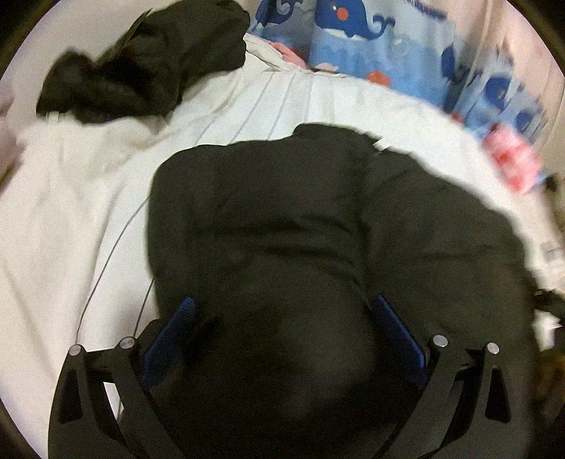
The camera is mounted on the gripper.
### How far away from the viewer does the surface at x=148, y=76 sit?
Roughly 7 inches.

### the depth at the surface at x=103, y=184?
Roughly 7 inches.

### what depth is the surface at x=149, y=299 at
Roughly 5 inches.

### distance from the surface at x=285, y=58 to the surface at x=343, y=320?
Roughly 31 inches.

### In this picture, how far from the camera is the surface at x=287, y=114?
Roughly 15 inches.

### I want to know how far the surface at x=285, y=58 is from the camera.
Roughly 22 inches.

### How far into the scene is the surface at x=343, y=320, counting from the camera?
Roughly 4 inches.

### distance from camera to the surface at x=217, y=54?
Roughly 12 inches.

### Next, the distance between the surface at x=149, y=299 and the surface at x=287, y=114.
Roughly 15 inches.

